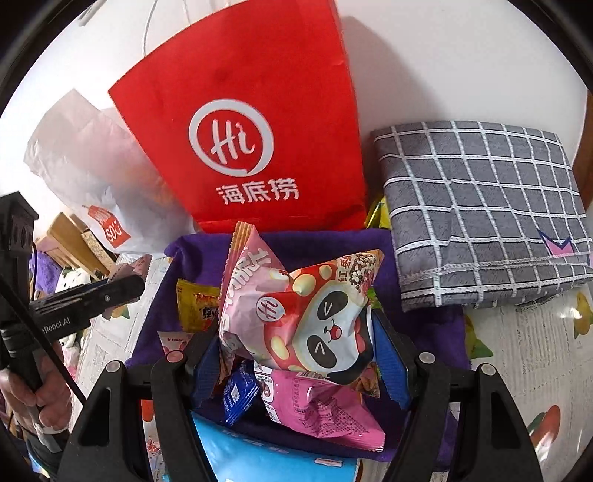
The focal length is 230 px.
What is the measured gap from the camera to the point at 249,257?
9.6cm

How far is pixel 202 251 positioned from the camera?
0.304 metres

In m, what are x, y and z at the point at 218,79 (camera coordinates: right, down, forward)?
(-0.065, -0.136, 0.133)

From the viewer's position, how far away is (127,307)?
303 mm

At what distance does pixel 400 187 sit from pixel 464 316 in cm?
15.0

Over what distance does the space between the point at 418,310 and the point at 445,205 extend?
0.109 m

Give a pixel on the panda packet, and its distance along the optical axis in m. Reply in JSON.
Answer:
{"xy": [308, 319], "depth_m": 0.088}

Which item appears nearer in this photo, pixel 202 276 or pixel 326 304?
pixel 326 304

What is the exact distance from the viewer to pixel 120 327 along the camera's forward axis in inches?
11.00

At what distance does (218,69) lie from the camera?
12.6cm

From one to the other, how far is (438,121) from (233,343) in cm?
32.7

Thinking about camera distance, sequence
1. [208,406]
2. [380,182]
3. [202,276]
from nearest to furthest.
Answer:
[208,406]
[380,182]
[202,276]

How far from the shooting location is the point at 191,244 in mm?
301

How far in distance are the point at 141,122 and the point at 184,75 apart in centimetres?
7.7

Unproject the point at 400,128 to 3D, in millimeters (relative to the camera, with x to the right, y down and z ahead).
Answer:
(129, -162, 246)

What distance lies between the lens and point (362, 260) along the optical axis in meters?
0.104

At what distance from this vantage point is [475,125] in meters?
0.202

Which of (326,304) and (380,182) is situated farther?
(380,182)
